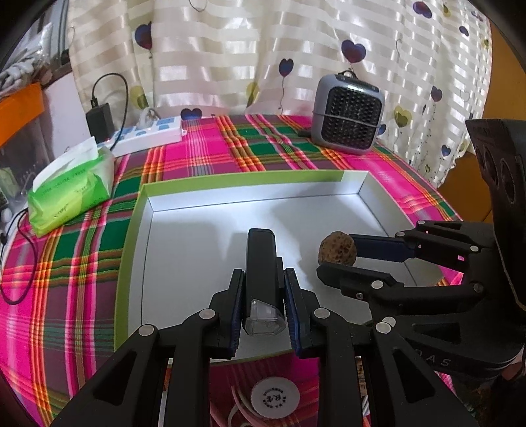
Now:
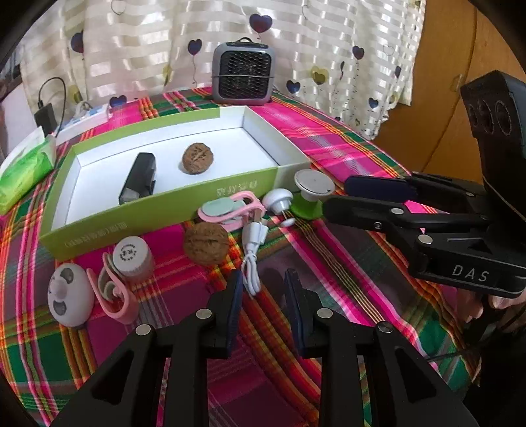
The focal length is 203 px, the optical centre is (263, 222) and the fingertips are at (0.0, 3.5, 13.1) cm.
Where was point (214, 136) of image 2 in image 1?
[328, 202]
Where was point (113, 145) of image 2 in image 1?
[200, 194]
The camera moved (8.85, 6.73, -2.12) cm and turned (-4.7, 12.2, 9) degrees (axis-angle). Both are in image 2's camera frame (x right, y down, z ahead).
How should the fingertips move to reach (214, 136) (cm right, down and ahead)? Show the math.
In image 1: (328, 202)
Lens distortion: too large to triangulate
Depth by eye ≈ 24.1 cm
Right of the camera ≈ -6.4 cm
Down from the camera ≈ -11.2 cm
From the fingertips = (right, down, depth) − fingertips = (-6.4, -11.2, 24.1) − (0.0, 3.5, 13.1) = (-6.4, -14.7, 11.0) cm
Between the fingers? no
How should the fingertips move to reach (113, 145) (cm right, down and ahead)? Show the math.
In image 1: (200, 194)
Lens distortion: too large to triangulate
Depth by eye ≈ 18.6 cm
Right of the camera ≈ -18.5 cm
Down from the camera ≈ -9.6 cm
From the fingertips = (right, down, depth) − fingertips = (-18.5, -9.6, 18.6) − (0.0, 3.5, 13.1) = (-18.5, -13.1, 5.5) cm
Between the fingers? no
